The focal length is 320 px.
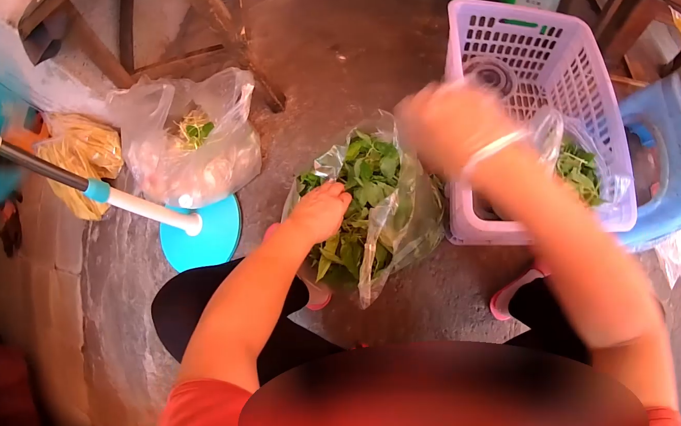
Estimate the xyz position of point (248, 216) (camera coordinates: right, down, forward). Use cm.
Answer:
(-24.0, 0.9, 80.5)

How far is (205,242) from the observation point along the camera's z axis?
795 mm

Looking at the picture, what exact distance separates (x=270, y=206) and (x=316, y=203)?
33.8 cm

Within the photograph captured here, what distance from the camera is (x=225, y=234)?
0.786 m

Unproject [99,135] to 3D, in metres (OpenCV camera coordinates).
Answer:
(-0.749, -0.227, 0.750)

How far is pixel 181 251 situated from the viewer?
2.631 ft

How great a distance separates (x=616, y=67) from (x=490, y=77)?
618 millimetres

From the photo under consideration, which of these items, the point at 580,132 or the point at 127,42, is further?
the point at 127,42

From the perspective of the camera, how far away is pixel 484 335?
64.4cm

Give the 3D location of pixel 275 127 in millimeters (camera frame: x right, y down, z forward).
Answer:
(-178, -230, 835)

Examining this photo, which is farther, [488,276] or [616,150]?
[488,276]

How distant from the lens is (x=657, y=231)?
0.418 metres

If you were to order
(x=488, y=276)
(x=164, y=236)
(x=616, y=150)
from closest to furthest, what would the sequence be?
(x=616, y=150), (x=488, y=276), (x=164, y=236)

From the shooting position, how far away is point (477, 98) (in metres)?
0.250

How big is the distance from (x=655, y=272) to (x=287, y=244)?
99.2 cm

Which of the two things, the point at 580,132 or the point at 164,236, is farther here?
the point at 164,236

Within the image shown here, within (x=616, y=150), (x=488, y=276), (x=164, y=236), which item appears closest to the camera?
(x=616, y=150)

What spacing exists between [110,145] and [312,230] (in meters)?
0.815

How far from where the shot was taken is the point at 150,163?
2.235ft

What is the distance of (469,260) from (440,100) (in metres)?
0.522

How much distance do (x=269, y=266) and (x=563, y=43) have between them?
78.9 cm

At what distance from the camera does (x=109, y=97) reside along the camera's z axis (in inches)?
25.77

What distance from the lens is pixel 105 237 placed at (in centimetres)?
84.0
